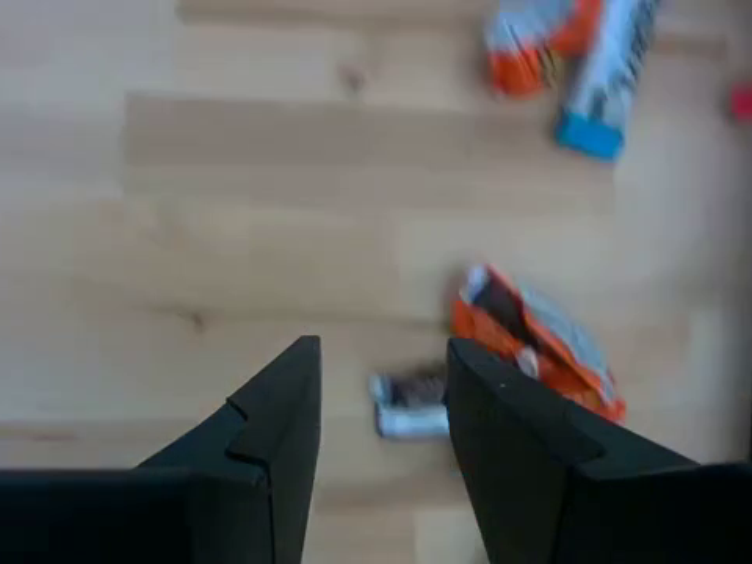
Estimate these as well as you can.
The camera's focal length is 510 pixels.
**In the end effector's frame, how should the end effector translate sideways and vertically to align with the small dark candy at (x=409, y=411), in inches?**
0.6 inches right and 2.9 inches down.

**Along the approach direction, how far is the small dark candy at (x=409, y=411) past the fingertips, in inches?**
3.4 inches.

